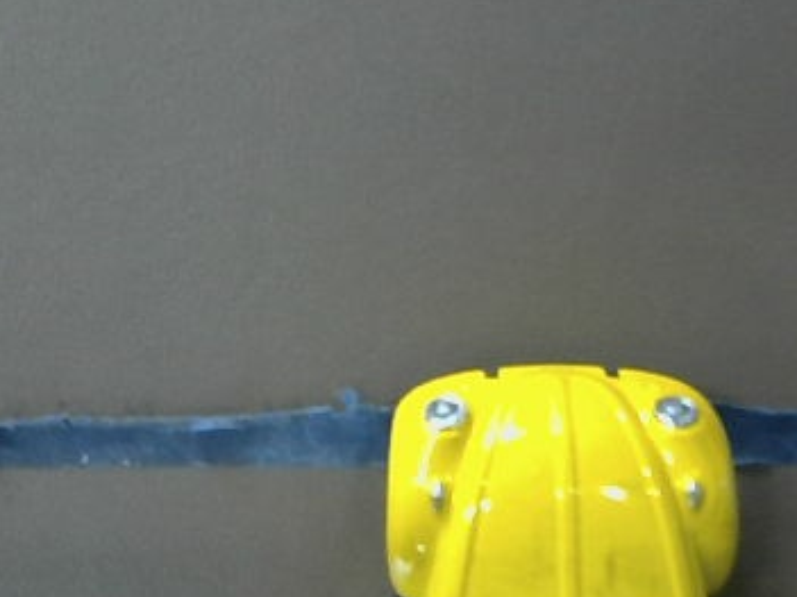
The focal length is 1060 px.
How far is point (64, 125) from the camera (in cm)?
16.1
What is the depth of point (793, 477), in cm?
16.2
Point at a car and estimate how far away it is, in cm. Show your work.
Location: (561, 532)
Edge pixels: (387, 547), (736, 547)
Span in the image = 736 - 387 = 349 px
Physical span ~ 4.7 cm
Depth = focal length * physical span / span in the image = 1060 * 4.7 / 349 = 14.3 cm
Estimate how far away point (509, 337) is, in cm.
16.1
